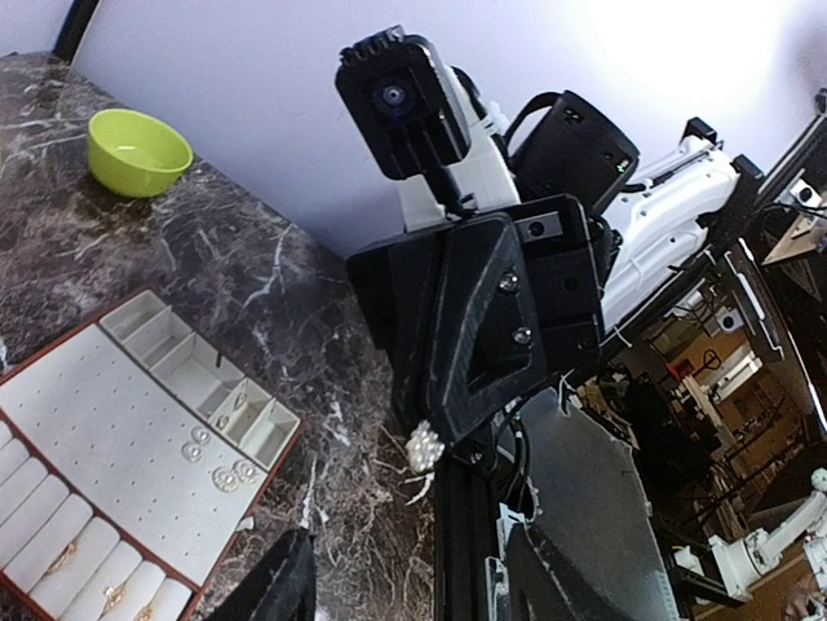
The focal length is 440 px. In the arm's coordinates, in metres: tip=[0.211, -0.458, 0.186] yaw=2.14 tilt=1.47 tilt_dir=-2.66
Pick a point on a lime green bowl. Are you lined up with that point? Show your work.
Lime green bowl: at (122, 161)
Where the gripper would land, going straight down: below the picture
Error right in the picture: about -0.216 m
Error up in the picture: about 0.281 m
Picture right, in the arm's axes = (cos(yaw), sin(yaw)) = (cos(2.14), sin(2.14)) = (-0.539, 0.842)
Picture up, in the arm's axes = (-sin(yaw), cos(yaw)) = (-0.842, -0.539)
Move = error right * picture right + error up * picture up = -0.216 * (-0.539, 0.842) + 0.281 * (-0.842, -0.539) = (-0.120, -0.333) m
New position = tip + move = (0.211, -0.458) + (-0.120, -0.333) = (0.091, -0.791) m
Length of the move = sqrt((-0.120)^2 + (-0.333)^2) = 0.354 m
Lined up (within 0.02 m)? 0.354 >= 0.02, so no
